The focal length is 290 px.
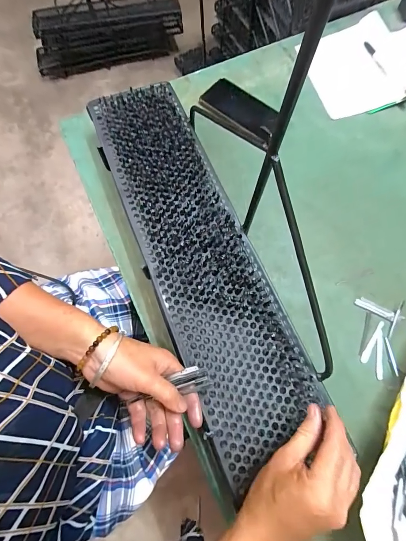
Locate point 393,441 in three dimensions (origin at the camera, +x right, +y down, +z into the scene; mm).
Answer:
(227, 204, 352)

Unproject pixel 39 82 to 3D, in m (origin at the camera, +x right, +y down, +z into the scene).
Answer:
(-0.795, -0.911, 1.430)

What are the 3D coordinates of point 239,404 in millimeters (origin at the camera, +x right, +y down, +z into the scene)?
(42, 157, 346)

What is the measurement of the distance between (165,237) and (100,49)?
148.6 centimetres

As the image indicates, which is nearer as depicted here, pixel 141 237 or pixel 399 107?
pixel 141 237

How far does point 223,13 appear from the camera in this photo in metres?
1.262

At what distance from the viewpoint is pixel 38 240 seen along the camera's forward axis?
1151 mm

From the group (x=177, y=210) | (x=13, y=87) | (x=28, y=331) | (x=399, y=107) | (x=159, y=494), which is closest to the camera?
(x=28, y=331)

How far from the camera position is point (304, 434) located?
0.928 ft

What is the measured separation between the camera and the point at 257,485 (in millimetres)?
267

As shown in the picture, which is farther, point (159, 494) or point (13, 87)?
point (13, 87)

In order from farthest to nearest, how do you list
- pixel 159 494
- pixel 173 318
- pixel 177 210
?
pixel 159 494 → pixel 177 210 → pixel 173 318

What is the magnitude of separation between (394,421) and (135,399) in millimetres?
313

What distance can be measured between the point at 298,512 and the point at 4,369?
265 millimetres

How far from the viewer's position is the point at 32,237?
115.5 centimetres

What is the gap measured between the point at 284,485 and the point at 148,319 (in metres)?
0.265

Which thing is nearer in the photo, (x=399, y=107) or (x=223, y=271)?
(x=223, y=271)

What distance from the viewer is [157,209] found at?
418 mm

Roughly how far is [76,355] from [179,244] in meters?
0.189

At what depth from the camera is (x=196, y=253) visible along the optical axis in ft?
1.325

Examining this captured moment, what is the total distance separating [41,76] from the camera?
1.430 meters

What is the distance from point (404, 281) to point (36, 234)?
1199 mm

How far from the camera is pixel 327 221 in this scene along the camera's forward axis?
0.480 metres
